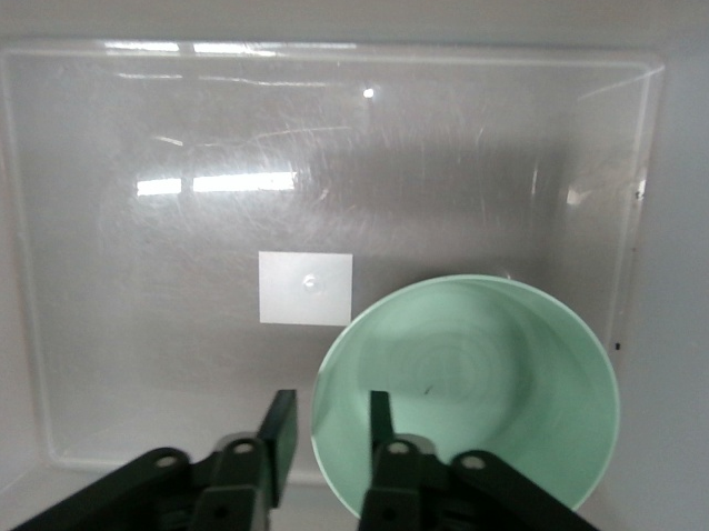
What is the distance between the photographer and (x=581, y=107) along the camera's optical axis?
0.187 m

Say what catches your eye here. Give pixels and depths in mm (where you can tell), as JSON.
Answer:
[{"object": "clear box", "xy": [166, 278]}, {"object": "mint-green bowl", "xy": [489, 387], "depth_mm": 213}]

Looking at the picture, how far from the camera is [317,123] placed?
19.4cm

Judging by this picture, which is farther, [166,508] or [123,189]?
[123,189]

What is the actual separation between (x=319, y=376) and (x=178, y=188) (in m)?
0.111

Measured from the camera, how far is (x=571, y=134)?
0.189m

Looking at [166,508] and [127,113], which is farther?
[127,113]

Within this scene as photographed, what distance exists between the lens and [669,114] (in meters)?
0.181

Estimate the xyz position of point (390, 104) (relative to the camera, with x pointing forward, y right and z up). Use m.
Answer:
(0.191, 0.016, 0.071)

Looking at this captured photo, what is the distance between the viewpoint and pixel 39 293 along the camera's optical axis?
216 millimetres

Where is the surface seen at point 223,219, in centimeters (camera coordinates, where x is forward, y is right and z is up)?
(20.4, -6.2, 2.2)

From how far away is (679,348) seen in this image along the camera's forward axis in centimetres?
20.2

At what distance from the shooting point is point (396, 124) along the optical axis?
0.631 ft

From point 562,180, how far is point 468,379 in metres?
0.104

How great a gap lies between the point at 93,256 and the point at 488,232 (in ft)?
0.625

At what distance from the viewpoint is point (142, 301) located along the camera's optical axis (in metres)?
0.214

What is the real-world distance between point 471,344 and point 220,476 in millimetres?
140
